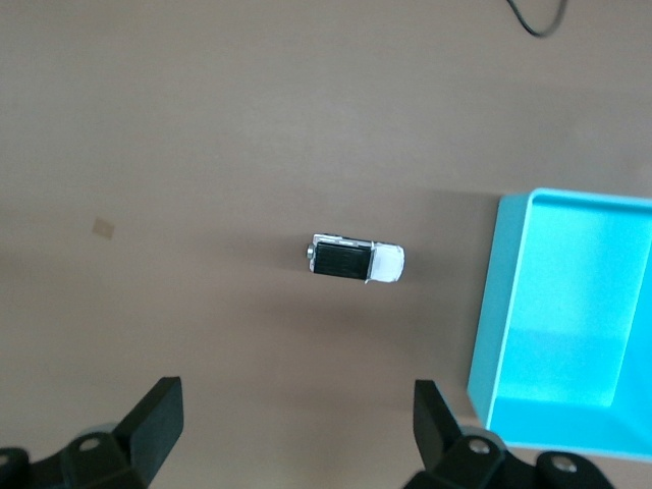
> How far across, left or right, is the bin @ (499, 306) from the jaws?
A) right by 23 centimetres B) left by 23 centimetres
A)
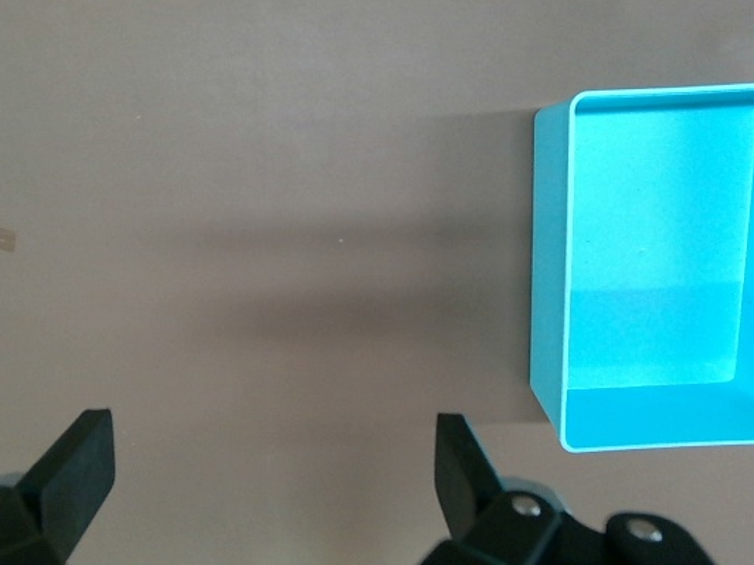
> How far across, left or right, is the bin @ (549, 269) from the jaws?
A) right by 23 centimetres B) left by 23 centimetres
A)
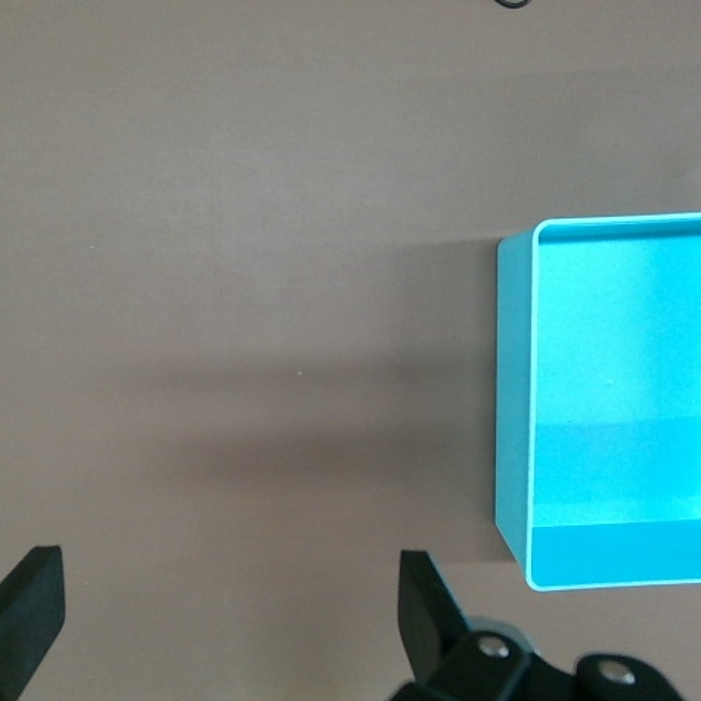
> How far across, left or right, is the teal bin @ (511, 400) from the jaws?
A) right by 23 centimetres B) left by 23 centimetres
A)
